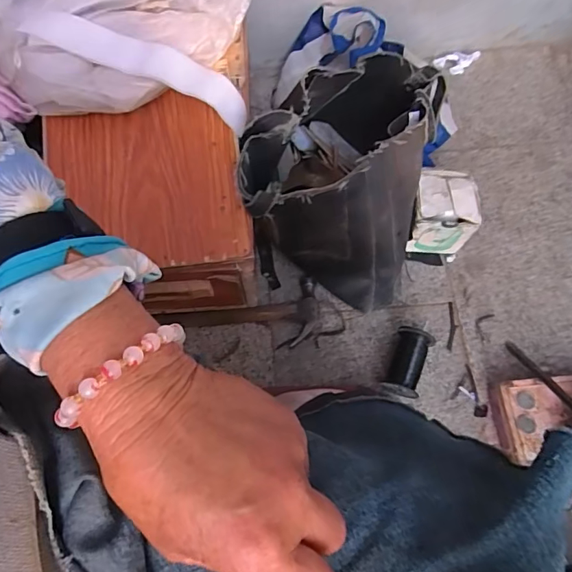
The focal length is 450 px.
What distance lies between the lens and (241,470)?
18.1 cm

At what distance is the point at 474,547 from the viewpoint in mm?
217

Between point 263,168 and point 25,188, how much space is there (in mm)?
445

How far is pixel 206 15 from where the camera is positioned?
557mm

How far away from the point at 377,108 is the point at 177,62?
31.0 centimetres

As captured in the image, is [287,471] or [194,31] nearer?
[287,471]

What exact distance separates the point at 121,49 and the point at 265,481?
55.3 cm

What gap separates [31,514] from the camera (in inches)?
8.20

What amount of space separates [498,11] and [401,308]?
1.829 feet

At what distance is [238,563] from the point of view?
0.169m

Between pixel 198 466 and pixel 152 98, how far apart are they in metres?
0.509

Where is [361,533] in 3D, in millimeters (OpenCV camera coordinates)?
(39, 126, 230)

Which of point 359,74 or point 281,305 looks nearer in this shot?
point 359,74

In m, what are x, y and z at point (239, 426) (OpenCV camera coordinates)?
(-0.020, 0.061, 0.197)

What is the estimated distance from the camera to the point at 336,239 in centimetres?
60.4

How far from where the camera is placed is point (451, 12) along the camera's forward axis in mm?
798

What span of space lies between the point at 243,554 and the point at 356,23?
79.7cm

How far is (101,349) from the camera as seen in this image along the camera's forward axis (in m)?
0.189

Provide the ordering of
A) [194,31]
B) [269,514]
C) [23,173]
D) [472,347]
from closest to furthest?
[269,514] < [23,173] < [194,31] < [472,347]

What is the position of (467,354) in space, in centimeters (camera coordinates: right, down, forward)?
(27.6, 10.4, 68.9)

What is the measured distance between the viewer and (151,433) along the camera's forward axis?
0.181m

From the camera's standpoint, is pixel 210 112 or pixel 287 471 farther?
pixel 210 112

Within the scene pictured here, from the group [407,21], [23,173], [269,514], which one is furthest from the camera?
[407,21]
